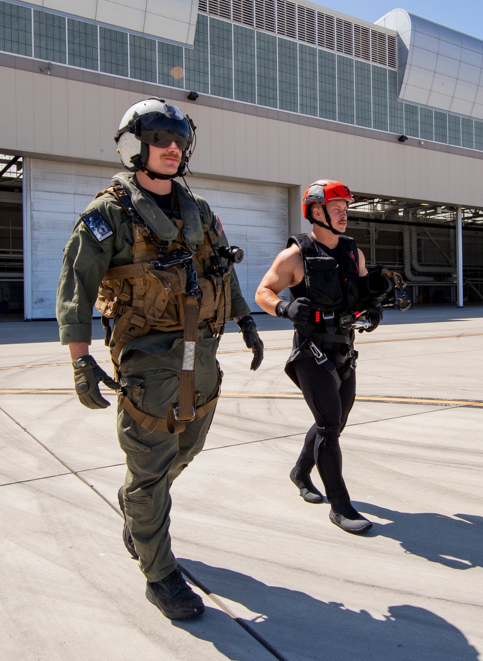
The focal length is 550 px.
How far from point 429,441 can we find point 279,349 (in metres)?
6.68

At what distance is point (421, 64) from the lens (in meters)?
29.0

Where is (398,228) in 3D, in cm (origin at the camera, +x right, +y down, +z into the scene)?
(1240, -802, 4366)

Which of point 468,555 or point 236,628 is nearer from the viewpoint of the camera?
point 236,628

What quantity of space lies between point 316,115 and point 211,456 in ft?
85.0

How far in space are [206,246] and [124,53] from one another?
22720 mm

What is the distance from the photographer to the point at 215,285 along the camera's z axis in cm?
257

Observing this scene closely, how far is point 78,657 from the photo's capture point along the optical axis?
198 centimetres

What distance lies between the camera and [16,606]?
2.30m

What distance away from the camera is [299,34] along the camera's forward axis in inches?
1046

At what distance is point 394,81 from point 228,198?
448 inches

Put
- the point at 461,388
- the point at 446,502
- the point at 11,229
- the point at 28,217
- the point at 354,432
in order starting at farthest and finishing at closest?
the point at 11,229, the point at 28,217, the point at 461,388, the point at 354,432, the point at 446,502

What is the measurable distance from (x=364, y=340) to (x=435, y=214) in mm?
26655

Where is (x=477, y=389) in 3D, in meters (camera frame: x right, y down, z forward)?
(2.82, 0.71, 6.62)

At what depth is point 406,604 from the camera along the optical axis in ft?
7.60

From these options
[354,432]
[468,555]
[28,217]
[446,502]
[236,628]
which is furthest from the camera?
[28,217]

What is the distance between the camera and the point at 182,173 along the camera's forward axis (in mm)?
2646

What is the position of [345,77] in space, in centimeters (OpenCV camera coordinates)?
(518, -1263, 2766)

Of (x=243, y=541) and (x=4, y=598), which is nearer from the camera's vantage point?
(x=4, y=598)

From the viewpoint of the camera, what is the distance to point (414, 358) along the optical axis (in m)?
9.50

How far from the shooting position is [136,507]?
2.33 meters

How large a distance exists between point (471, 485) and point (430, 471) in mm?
330

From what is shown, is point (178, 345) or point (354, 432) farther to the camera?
point (354, 432)
